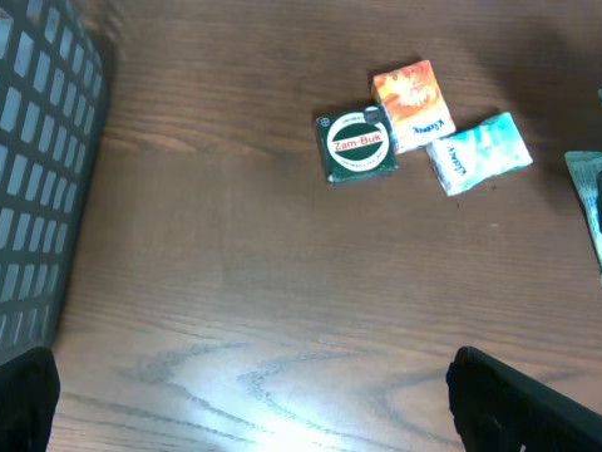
### If I poke the orange packet seen at (405,88) on its right side, will it slide toward the centre of the photo?
yes

### To shove the orange packet seen at (405,88) toward the middle of the image, which side of it do you press on, right or left?
right

